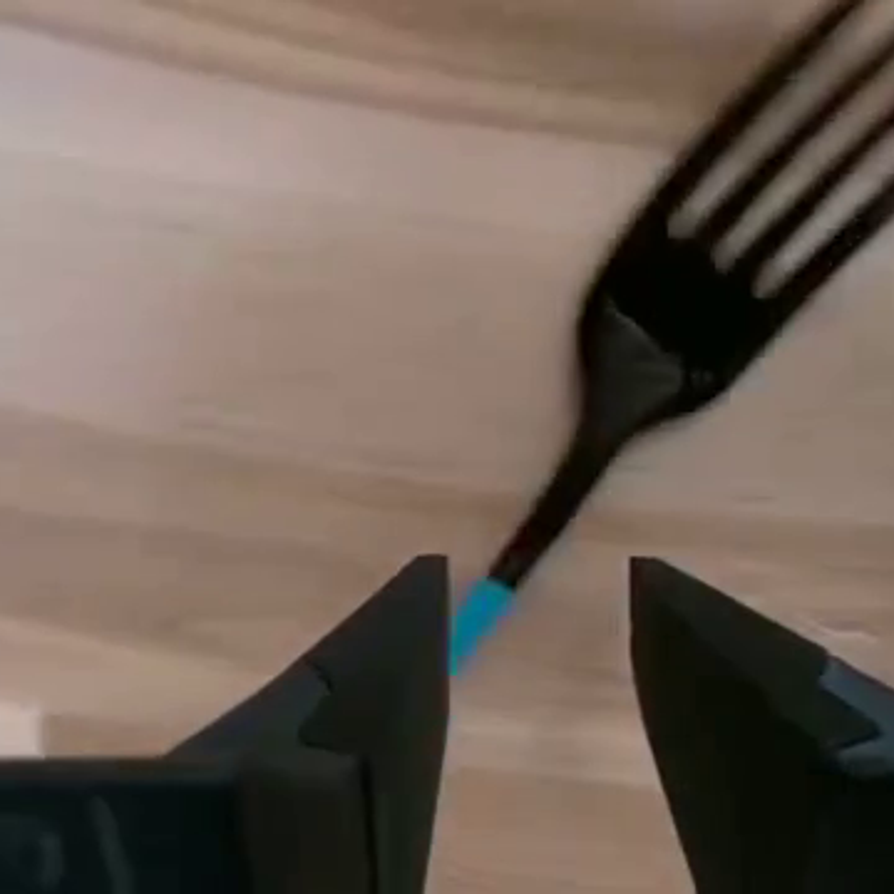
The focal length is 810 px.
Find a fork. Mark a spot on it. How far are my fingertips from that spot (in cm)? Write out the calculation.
Where the fingertips would meet: pixel (549, 585), depth ≈ 10.9 cm
Fork: pixel (686, 314), depth ≈ 11.2 cm
Ahead = object depth − fingertip depth = 11.2 − 10.9 = 0.3 cm
Right of the fingertips ≈ 1.9 cm
Down from the fingertips ≈ -3.7 cm
Distance = √(ahead² + right² + down²) = √(0.3² + 1.9² + (-3.7)²) = 4.2 cm
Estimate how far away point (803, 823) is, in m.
0.061
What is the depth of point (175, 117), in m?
0.105
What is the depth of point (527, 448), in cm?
11.9
